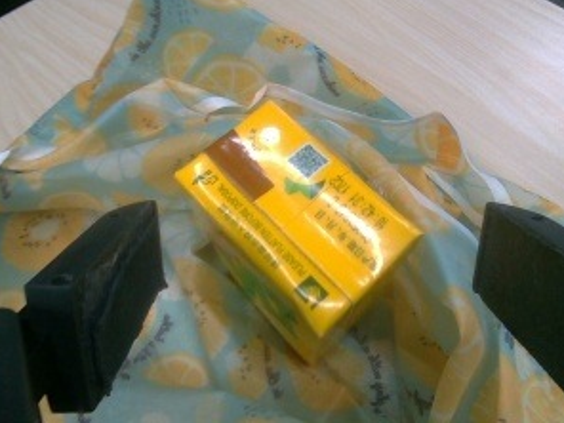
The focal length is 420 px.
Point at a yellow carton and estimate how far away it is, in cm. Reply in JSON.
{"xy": [296, 220], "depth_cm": 11.9}
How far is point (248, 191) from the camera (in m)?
0.124
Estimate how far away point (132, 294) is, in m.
0.081
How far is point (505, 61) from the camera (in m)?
0.277
